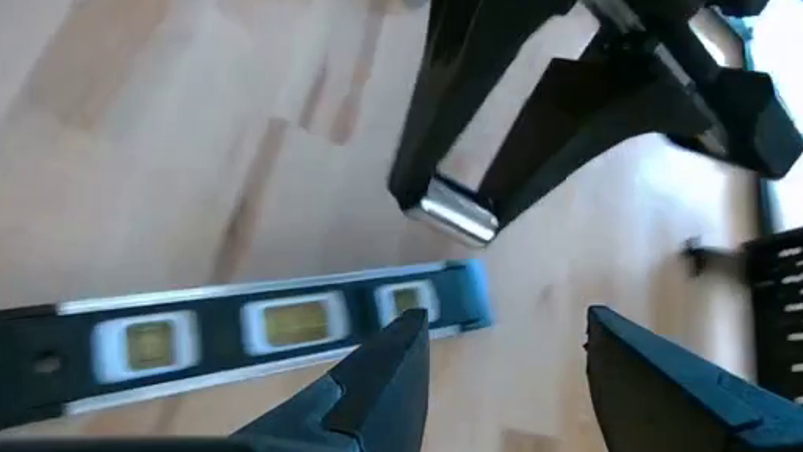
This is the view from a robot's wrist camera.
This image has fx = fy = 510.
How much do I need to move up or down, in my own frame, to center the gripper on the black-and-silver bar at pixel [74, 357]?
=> down 0.045 m
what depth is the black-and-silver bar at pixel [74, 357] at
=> 0.178 m
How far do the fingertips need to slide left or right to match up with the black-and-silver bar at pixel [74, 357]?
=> left 0.149 m
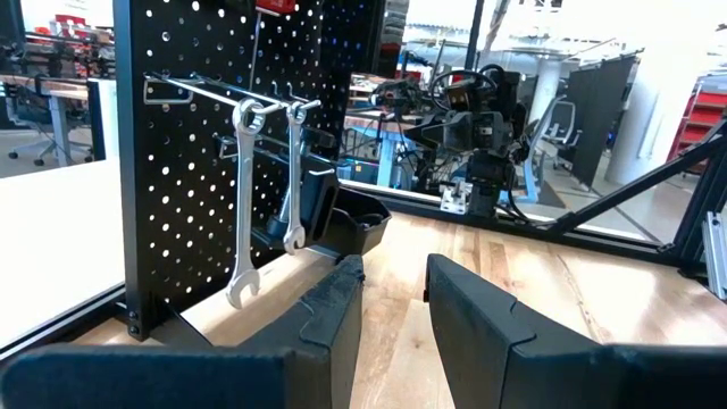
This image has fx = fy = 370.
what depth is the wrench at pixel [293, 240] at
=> 0.290 m
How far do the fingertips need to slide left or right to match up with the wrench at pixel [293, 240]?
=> left 0.068 m
